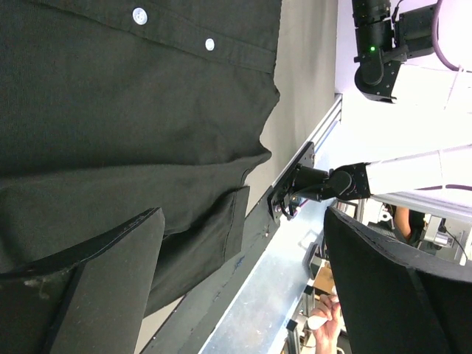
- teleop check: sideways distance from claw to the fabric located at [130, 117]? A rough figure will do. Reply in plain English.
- 94 mm left, approximately.
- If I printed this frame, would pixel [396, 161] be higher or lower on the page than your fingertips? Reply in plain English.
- In the frame, pixel [396, 161] appears higher than the fingertips.
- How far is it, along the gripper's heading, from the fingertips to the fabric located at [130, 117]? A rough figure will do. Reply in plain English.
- It's 110 mm.
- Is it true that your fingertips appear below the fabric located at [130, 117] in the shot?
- Yes.
